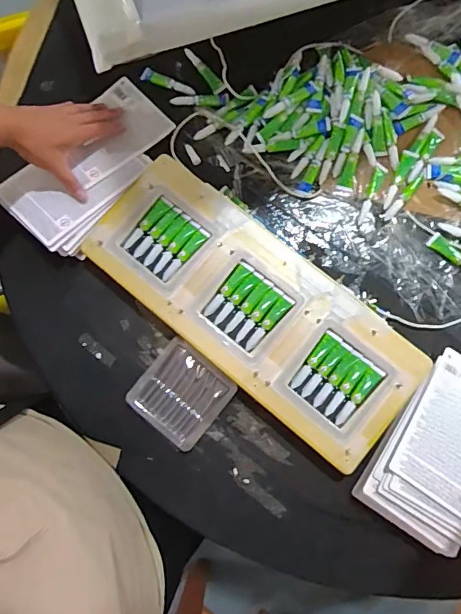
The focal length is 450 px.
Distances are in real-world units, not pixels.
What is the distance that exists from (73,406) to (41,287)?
0.162 m

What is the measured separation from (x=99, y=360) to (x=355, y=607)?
106.7cm

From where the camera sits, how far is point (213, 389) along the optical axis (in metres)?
0.552

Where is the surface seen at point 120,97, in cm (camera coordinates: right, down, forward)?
(-15.7, -29.9, 63.3)

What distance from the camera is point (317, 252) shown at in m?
0.585

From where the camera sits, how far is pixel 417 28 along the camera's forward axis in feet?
2.053

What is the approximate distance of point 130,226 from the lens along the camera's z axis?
56.9cm

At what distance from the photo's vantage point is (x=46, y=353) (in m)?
0.582

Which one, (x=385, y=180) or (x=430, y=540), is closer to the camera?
(x=430, y=540)

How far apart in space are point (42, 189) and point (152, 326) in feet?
0.746

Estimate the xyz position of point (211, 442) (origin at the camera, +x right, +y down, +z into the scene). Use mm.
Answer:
(-24, 169, 557)

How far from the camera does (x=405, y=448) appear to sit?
49.3 cm

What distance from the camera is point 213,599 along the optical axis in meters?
1.224

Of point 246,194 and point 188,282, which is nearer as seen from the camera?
point 188,282

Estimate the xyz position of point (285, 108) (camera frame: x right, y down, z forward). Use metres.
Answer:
(0.074, -0.266, 0.597)

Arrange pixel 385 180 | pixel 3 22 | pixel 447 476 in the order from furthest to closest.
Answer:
pixel 3 22 > pixel 385 180 > pixel 447 476

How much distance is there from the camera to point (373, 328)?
0.535 m

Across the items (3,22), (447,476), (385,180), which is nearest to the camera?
(447,476)

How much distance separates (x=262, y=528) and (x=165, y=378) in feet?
0.705

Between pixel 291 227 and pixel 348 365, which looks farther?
pixel 291 227

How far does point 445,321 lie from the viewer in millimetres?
564

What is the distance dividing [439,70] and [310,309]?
38.7cm

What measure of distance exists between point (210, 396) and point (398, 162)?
1.277 feet
